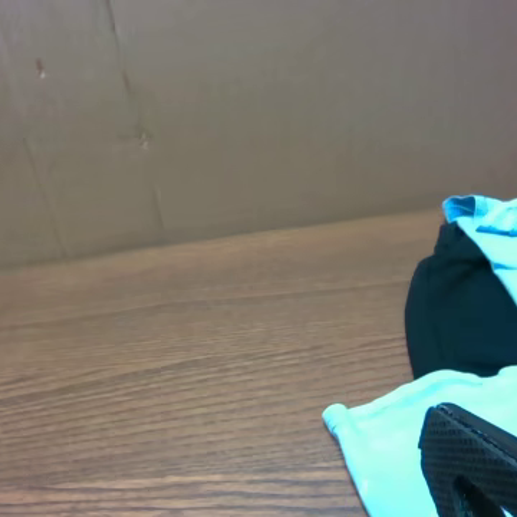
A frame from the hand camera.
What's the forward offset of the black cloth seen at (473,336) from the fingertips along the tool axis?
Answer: 23.6 centimetres
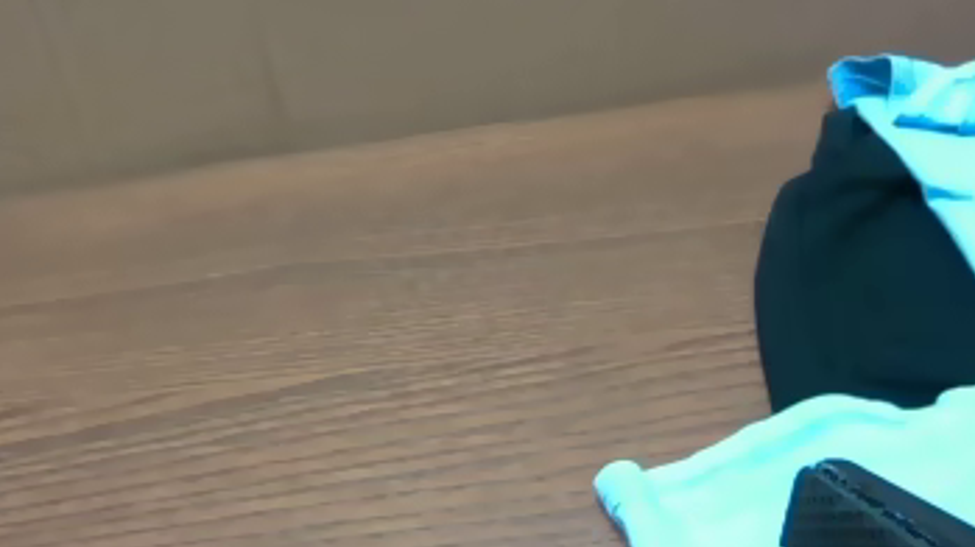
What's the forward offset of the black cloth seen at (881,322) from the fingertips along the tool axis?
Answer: 24.3 centimetres
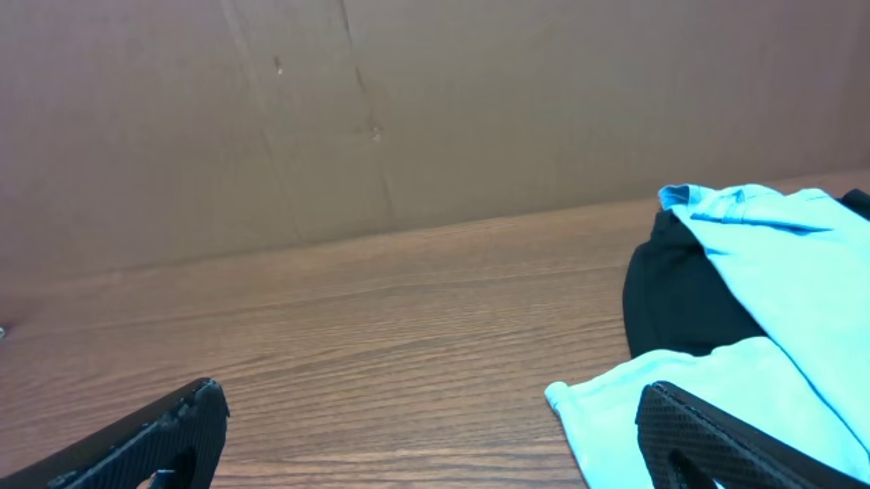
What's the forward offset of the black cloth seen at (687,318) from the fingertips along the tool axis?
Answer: 23.6 centimetres
